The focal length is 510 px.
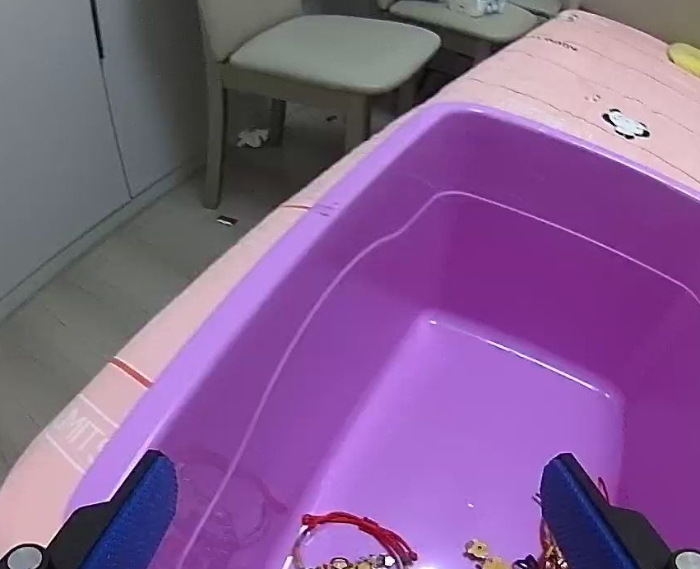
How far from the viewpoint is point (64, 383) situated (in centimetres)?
90.3

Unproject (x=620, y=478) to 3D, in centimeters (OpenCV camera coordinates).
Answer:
(19.9, 14.0, 31.2)

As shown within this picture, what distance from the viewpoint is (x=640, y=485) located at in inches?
11.05

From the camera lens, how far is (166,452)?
0.14 metres

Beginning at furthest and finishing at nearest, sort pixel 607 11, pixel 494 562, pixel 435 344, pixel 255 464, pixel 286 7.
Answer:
pixel 607 11
pixel 286 7
pixel 435 344
pixel 494 562
pixel 255 464

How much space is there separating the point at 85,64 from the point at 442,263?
0.94m

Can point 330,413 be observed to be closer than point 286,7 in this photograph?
Yes

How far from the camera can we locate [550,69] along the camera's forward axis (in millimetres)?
918

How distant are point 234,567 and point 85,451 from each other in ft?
0.56

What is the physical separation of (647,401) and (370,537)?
23.0 cm

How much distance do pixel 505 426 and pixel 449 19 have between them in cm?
119.4

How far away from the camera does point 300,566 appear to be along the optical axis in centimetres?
27.1

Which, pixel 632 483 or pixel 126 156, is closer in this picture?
pixel 632 483

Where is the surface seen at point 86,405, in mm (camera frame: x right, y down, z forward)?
(-203, 90, 342)

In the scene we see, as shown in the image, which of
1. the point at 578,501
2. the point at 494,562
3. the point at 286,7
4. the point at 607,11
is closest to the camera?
the point at 578,501

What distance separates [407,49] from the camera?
3.252 feet

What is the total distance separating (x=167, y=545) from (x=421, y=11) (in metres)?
1.42

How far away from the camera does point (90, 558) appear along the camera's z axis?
0.222ft

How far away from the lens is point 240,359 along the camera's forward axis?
0.582 feet

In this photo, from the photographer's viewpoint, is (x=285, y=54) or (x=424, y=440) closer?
(x=424, y=440)

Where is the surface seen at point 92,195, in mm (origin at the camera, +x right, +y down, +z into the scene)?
(-620, -224, 1094)

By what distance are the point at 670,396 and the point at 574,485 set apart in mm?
274

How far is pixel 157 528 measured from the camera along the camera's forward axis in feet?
0.31
